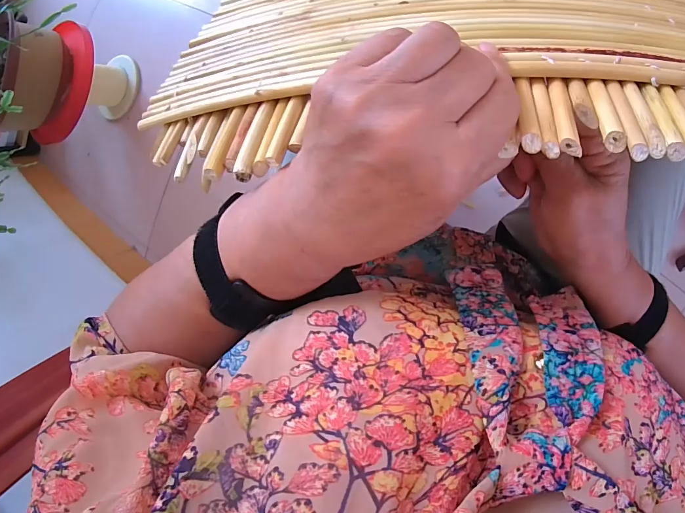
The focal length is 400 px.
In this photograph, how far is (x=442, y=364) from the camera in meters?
0.172

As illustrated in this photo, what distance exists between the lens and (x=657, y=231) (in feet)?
0.869

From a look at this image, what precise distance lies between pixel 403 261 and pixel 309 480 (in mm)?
202

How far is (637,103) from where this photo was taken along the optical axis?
0.134 meters

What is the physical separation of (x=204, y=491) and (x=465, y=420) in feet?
0.372

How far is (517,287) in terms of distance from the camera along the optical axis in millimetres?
295

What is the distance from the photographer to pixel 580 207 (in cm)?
18.0

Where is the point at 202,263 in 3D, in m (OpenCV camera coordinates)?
(-0.077, 0.004, 0.213)

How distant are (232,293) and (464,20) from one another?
0.634 ft

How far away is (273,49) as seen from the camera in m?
0.238

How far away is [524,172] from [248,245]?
0.505 ft

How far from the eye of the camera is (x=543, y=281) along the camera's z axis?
0.309 metres

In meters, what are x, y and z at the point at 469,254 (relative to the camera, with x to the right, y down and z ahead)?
(0.098, -0.002, 0.302)

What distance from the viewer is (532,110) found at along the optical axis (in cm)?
15.4

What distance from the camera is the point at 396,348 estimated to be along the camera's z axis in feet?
0.582

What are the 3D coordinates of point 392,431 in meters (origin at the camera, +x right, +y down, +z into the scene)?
(0.018, 0.069, 0.148)
